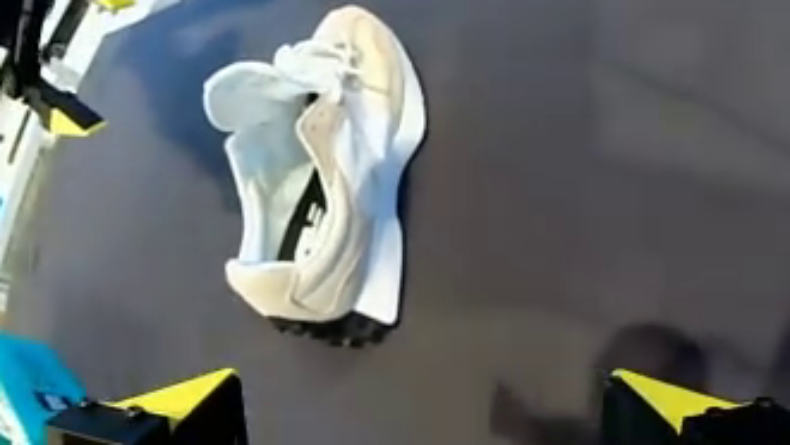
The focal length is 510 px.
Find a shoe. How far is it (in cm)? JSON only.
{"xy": [321, 123], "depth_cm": 33.1}
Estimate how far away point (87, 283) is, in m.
0.606
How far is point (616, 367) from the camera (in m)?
0.284
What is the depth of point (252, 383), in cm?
40.5
